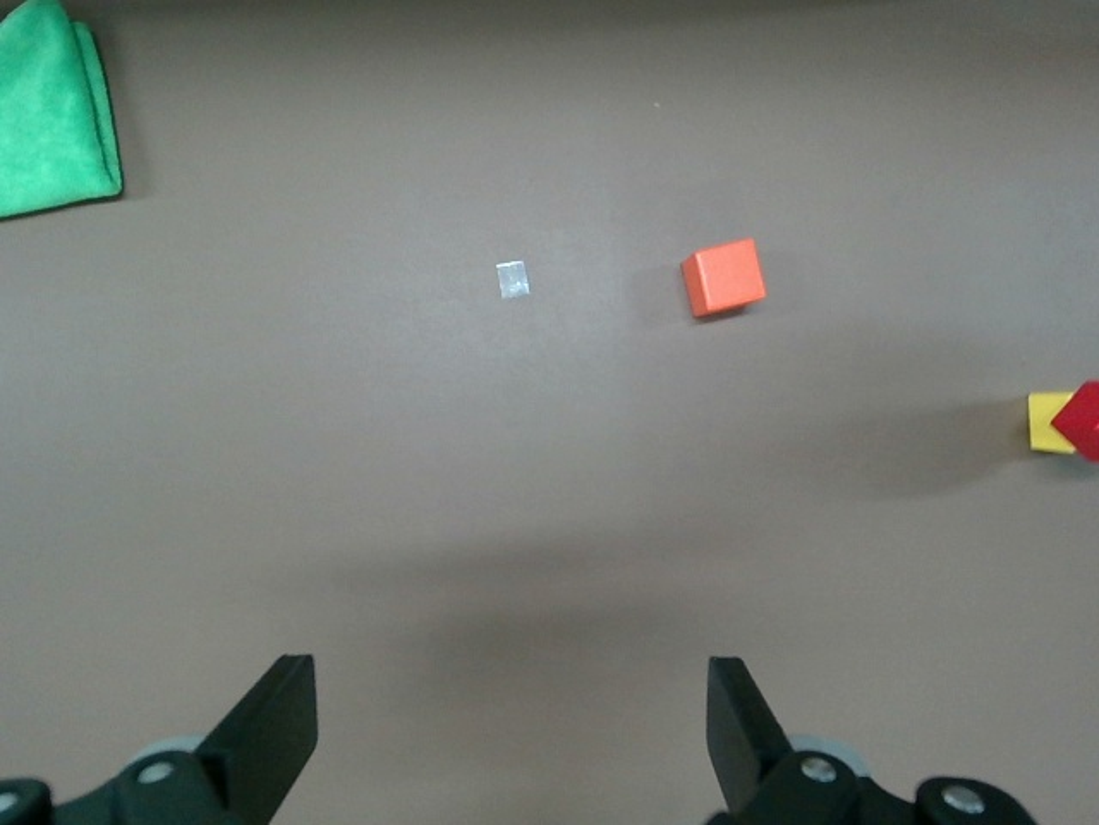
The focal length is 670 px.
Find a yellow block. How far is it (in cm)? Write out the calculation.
Pixel: (1043, 404)
Endpoints: (1052, 392), (1052, 451)
Apparent size = 451 − 392 = 59 px
Physical size ≈ 5.2 cm
Distance from the camera = focal length × physical size ÷ apparent size = 670 × 5.2 ÷ 59 = 59.1 cm
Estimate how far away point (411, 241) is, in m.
0.57
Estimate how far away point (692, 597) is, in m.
0.59
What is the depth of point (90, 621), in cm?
57.3
